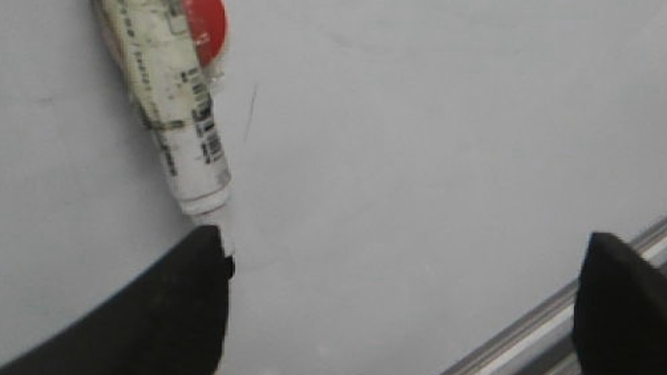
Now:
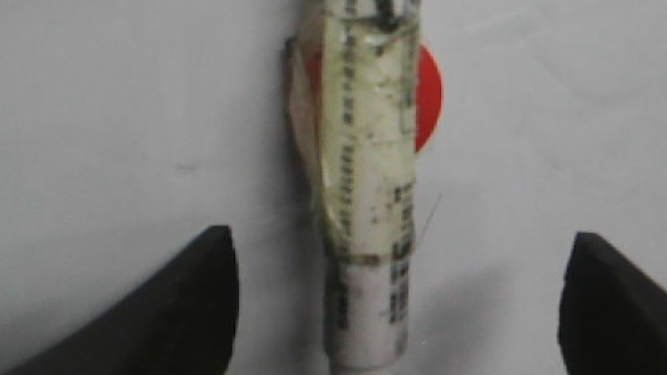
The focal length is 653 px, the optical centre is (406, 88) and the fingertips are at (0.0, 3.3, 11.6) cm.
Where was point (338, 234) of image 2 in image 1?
[151, 113]
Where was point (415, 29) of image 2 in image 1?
out of view
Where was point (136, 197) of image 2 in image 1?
[15, 128]
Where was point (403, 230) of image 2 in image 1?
[198, 100]
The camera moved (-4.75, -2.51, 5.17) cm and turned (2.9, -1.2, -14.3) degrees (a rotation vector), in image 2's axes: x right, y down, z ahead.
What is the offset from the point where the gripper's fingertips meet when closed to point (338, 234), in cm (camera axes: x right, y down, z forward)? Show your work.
Match in image 1: (151, 113)
Lens distortion: small
Without the rotation = (151, 113) rotated by (-2.9, 1.2, 14.3) degrees = (164, 84)
Shift in x = 164 - 338 = -174 px
Pixels from centre = 164 - 406 = -242 px
Depth = (focal length * move right - pixels from centre * move ahead) / shift = (653 * (-4.75) - (-242) * 5.17) / (-174) = (-3101.75 - (-1251.14)) / (-174) = -1850.61 / (-174) = 10.6 cm
Right of the camera = (x - centre x) * depth / focal length = (338 - 406) * 10.6 / 653 = -1.1 cm
Down from the camera = (y - centre y) * depth / focal length = (234 - 88) * 10.6 / 653 = 2.4 cm
Offset = (right, down, depth) - fingertips = (-1.1, 2.4, 10.6) - (0.0, 3.3, 11.6) = (-1.1, -0.9, -1.0) cm
Would the fingertips close on that exact spot? maybe
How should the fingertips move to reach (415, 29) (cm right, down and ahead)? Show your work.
Match in image 1: out of view, so can't triangulate
Estimated depth ≈ 10.5 cm
Right of the camera = (x - centre x) * depth / focal length = (415 - 406) * 10.5 / 653 = 0.1 cm
Down from the camera = (y - centre y) * depth / focal length = (29 - 88) * 10.5 / 653 = -0.9 cm
Offset = (right, down, depth) - fingertips = (0.1, -0.9, 10.5) - (0.0, 3.3, 11.6) = (0.1, -4.2, -1.1) cm
Would the fingertips close on that exact spot? no
